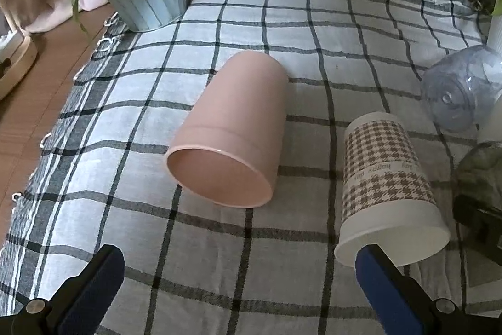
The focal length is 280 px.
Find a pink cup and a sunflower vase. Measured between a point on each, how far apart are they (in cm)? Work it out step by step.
Pink cup: at (224, 152), depth ≈ 15.4 cm
Sunflower vase: at (147, 0), depth ≈ 31.3 cm
Gap across the image ≈ 24.0 cm
Depth gap = 31.3 - 15.4 = 15.9 cm
Total distance = sqrt(gap across the image^2 + depth gap^2) = sqrt(24.0^2 + 15.9^2) = 28.8 cm
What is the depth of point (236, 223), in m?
0.21
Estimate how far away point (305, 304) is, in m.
0.17
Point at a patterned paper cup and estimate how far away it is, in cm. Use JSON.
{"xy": [390, 210], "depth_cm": 13.1}
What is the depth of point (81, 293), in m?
0.07
